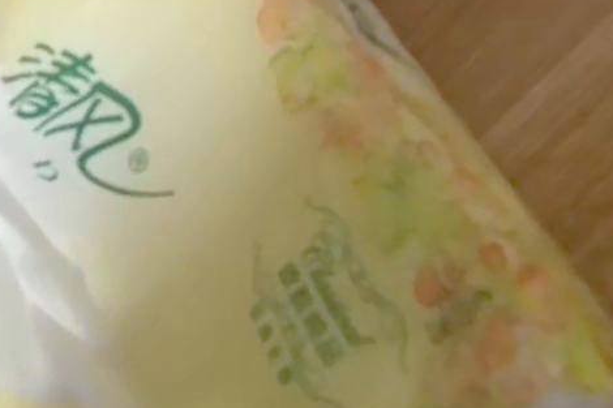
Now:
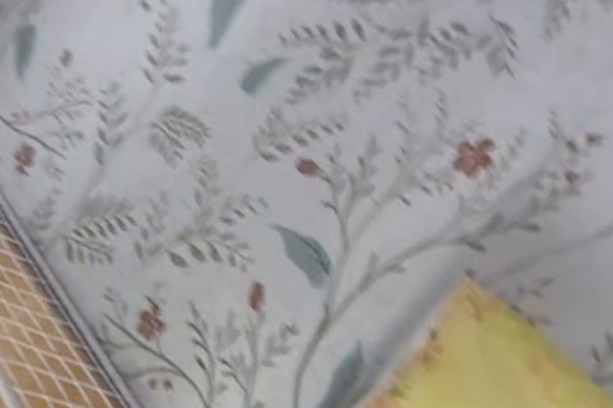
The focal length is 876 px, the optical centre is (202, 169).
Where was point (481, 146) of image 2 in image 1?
out of view
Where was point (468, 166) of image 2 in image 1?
out of view
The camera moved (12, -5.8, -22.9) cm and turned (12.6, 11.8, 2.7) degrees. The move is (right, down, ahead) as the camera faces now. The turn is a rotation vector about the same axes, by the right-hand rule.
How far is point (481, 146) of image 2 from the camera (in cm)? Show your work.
Same point in image 1: out of view, so can't triangulate
Depth ≈ 30.8 cm
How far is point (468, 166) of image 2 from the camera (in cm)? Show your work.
Same point in image 1: out of view, so can't triangulate
Depth ≈ 30.7 cm
